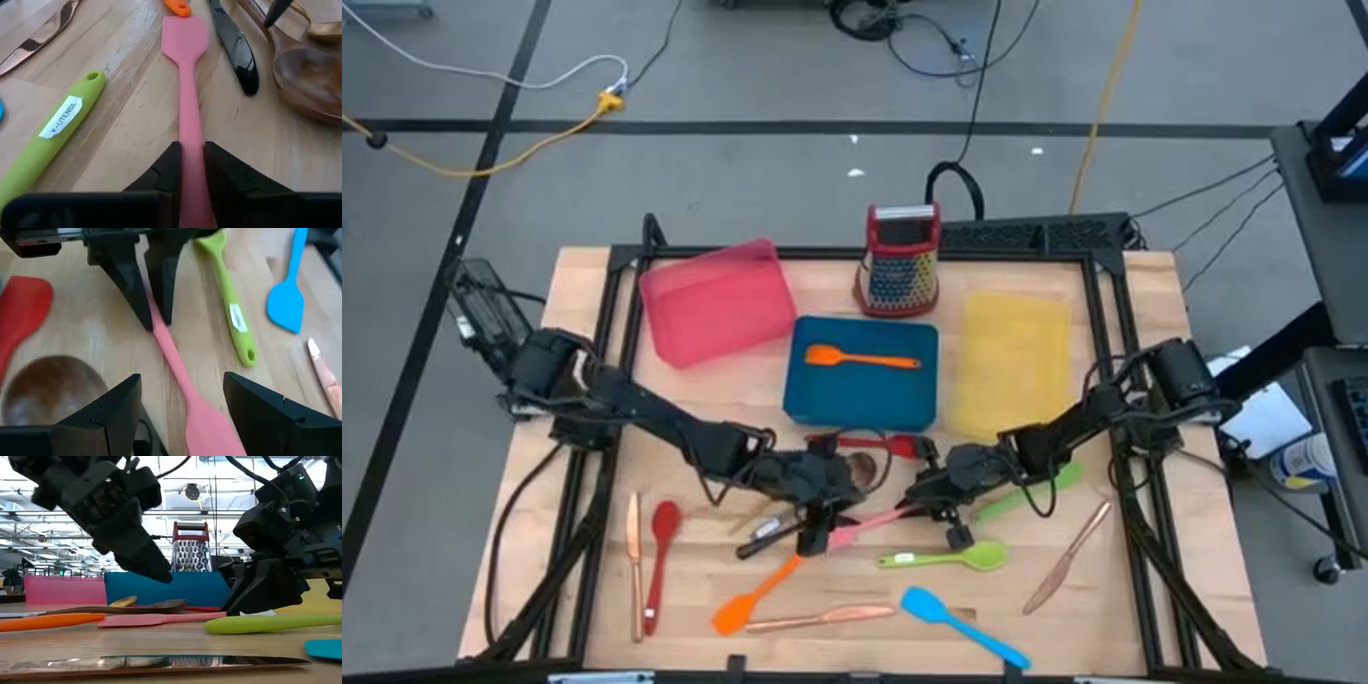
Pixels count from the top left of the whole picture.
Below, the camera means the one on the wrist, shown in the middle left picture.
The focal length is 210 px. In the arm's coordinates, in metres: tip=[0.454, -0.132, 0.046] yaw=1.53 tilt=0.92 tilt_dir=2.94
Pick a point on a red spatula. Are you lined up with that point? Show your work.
Red spatula: pixel (12, 332)
Spot straight below the gripper: (162, 404)
Gap right in the image ≈ -0.116 m
Gap up in the image ≈ 0.047 m
Image right, in the arm's axes = (cos(yaw), sin(yaw)) = (cos(1.53), sin(1.53)) = (0.041, 0.999)
Image up, in the arm's axes = (-sin(yaw), cos(yaw)) = (-0.999, 0.041)
Move = gap right × image right + gap up × image up = -0.116 × (0.041, 0.999) + 0.047 × (-0.999, 0.041) = (-0.052, -0.114) m
New position = tip + move = (0.454, -0.132) + (-0.052, -0.114) = (0.402, -0.246) m
Distance to move = √((-0.052)² + (-0.114)²) = 0.125 m
Lined up (within 0.02 m)? 0.125 ≥ 0.02, so no
